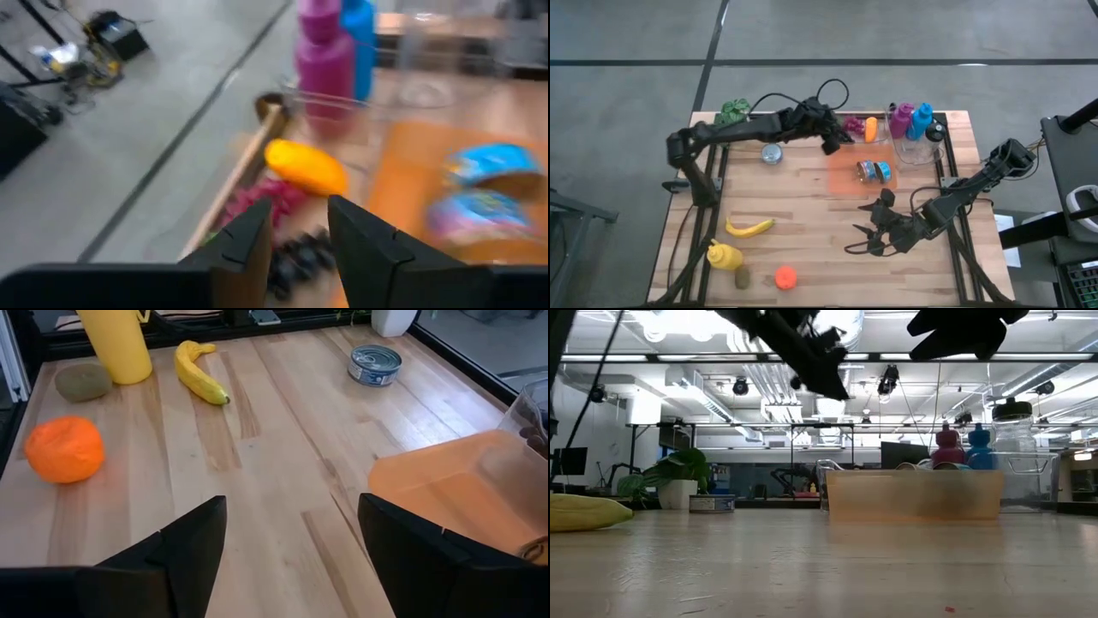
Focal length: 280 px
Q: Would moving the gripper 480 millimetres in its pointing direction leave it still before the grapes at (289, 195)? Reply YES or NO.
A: NO.
